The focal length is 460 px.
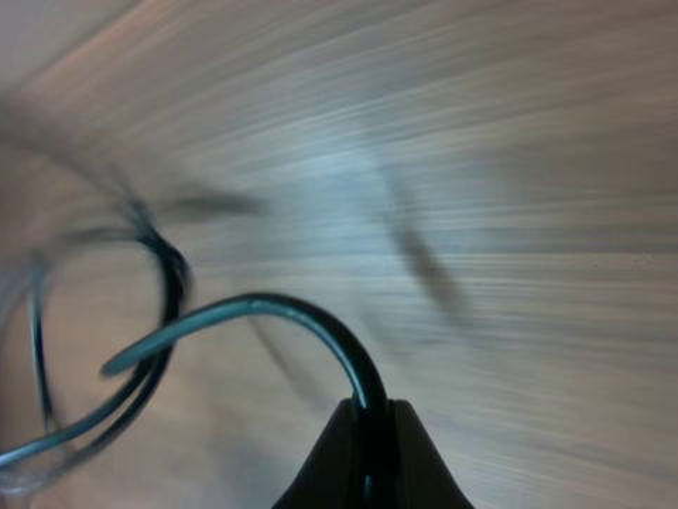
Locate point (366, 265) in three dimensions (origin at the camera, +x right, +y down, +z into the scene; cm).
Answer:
(1.7, 0.6, 27.9)

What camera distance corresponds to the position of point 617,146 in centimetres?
18.5

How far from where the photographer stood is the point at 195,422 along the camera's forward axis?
1.376ft

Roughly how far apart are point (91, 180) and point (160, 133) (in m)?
0.14

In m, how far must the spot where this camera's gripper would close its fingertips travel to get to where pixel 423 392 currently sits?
0.18

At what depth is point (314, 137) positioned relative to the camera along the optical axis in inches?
11.57

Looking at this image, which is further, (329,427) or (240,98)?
(240,98)

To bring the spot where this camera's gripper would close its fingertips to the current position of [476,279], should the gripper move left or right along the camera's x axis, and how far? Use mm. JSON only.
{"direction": "right", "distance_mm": 64}

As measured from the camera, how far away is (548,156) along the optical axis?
204 millimetres

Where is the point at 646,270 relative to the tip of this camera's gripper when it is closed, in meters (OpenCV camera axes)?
(0.123, -0.028, 0.089)

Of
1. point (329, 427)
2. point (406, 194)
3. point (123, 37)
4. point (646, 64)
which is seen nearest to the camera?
point (329, 427)

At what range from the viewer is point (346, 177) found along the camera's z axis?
281 millimetres

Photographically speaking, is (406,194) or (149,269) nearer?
(406,194)

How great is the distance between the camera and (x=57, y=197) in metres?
0.56

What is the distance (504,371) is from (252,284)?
0.640 feet

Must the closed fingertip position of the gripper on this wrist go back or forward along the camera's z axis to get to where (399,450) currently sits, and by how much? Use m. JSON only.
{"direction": "back", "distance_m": 0.025}

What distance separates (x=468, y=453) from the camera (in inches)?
9.75

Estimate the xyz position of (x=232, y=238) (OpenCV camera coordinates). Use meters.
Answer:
(-0.080, -0.012, 0.357)

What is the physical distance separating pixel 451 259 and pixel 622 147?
96 millimetres

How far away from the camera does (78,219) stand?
52.7cm

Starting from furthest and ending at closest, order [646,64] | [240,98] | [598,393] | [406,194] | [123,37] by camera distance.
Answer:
[123,37] > [240,98] > [406,194] > [598,393] > [646,64]

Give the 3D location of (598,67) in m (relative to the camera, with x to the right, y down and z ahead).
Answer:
(0.112, -0.081, 0.187)

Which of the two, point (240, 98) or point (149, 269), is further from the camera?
point (149, 269)

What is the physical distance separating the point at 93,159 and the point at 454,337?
41.8cm

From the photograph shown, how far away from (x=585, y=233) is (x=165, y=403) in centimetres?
40.3

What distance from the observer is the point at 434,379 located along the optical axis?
256 mm

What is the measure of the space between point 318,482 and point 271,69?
29.7cm
